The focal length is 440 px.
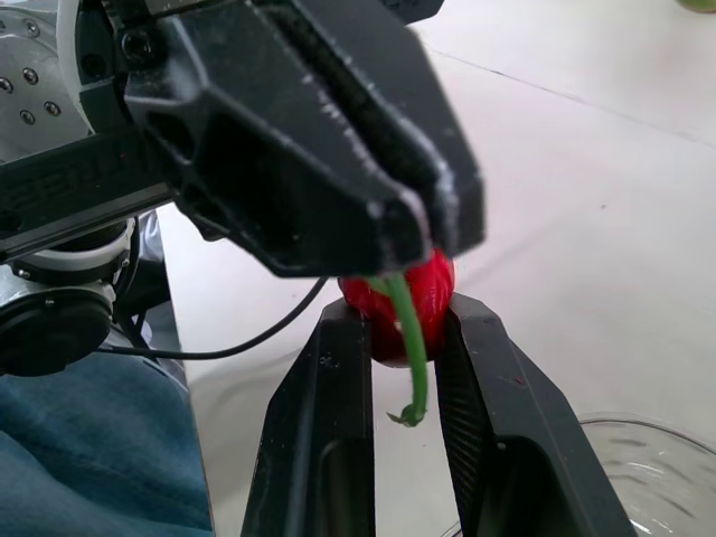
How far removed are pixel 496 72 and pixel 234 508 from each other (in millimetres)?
440

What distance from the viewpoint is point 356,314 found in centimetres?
7.7

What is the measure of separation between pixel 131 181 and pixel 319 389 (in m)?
0.061

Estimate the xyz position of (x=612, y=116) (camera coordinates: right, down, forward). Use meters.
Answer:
(0.194, -0.117, 0.334)

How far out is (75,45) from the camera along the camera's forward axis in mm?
96

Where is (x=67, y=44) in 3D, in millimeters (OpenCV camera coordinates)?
(-65, -50, 97)

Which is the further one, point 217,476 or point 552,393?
point 217,476

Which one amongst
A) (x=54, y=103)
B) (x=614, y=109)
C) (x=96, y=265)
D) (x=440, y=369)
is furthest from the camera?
(x=614, y=109)

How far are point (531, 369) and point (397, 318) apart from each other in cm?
2.2

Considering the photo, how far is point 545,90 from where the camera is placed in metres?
0.392

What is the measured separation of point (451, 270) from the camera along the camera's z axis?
80 millimetres

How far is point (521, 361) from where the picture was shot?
0.218ft

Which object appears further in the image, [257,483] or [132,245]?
[132,245]

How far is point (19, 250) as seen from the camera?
0.091m

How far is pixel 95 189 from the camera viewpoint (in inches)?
3.51

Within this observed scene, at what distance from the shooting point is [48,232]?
0.297 feet

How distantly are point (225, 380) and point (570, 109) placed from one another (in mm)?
345
